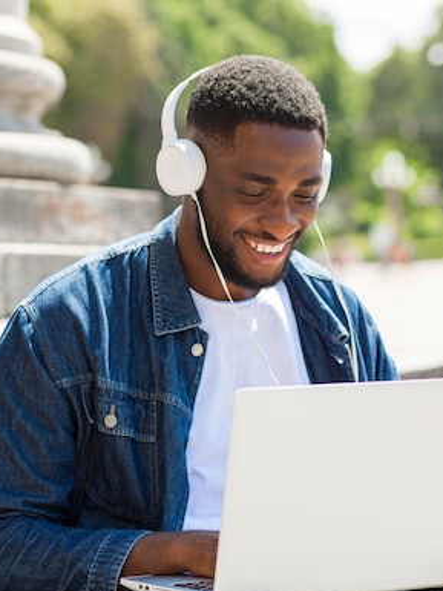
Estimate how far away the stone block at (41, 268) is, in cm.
568.0
